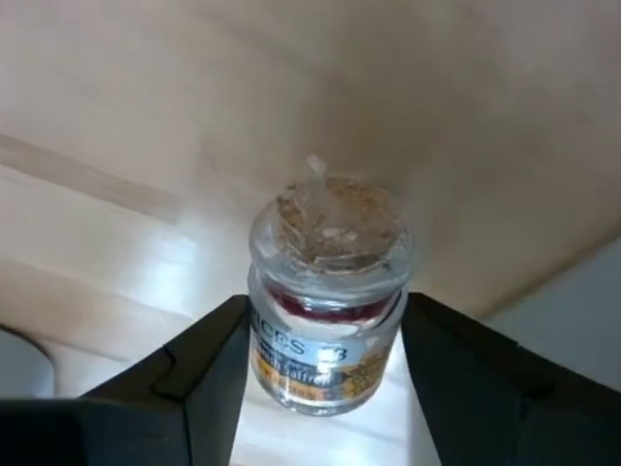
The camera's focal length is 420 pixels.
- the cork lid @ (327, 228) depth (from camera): 93 mm.
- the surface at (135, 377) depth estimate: 62 mm.
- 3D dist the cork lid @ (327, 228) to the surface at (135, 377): 49 mm.
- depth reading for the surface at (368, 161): 98 mm.
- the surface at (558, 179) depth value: 98 mm.
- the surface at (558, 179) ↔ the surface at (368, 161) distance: 43 mm.
